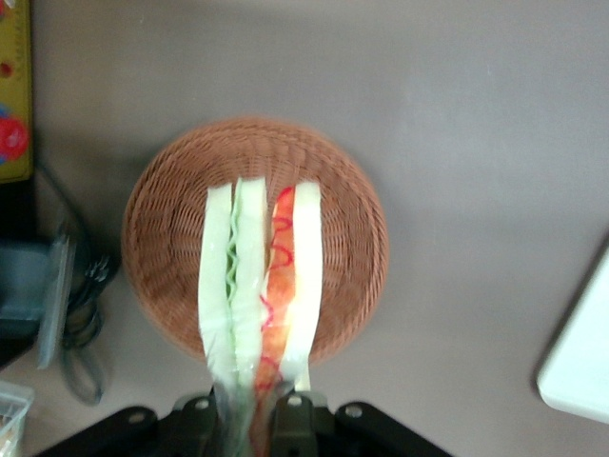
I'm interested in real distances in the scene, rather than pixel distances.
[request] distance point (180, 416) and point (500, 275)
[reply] Around 0.439 m.
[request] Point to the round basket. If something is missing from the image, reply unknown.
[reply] (170, 219)
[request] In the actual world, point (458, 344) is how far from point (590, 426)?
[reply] I'd say 0.223 m.
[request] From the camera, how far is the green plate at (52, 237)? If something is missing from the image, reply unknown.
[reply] unknown
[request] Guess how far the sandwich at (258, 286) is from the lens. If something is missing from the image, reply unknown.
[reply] That's 0.134 m.
